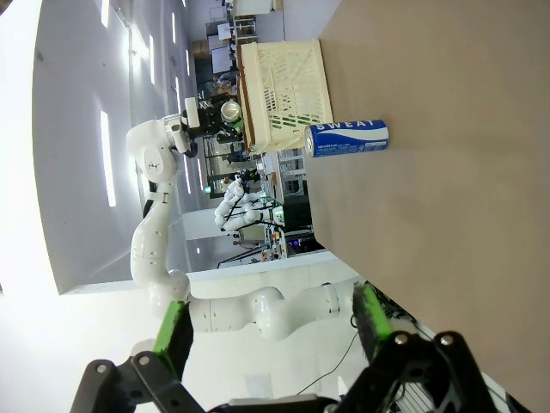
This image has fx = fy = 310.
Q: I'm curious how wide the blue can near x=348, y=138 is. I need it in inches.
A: Around 1.9 inches across.
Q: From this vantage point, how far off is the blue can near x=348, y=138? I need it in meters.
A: About 0.459 meters from the camera.
